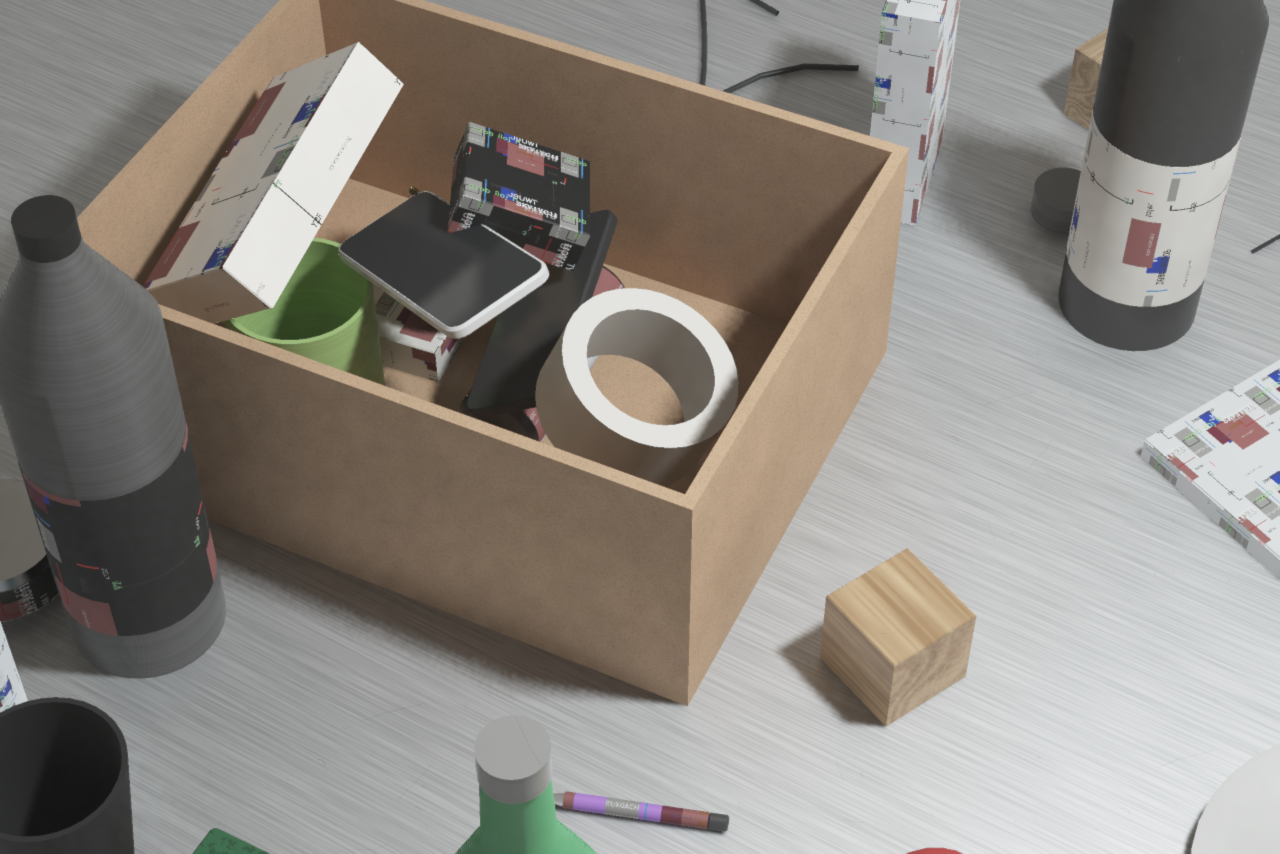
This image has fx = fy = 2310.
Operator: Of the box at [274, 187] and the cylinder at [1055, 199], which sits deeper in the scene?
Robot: cylinder
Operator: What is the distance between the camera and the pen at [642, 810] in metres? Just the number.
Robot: 1.22
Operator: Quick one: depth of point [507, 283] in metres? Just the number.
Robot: 1.28
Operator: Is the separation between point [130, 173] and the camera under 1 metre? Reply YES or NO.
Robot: NO.
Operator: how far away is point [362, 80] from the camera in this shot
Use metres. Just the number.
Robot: 1.33
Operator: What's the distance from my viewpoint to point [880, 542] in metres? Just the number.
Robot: 1.35
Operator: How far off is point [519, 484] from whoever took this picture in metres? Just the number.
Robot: 1.20
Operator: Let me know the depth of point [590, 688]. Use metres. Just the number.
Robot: 1.28
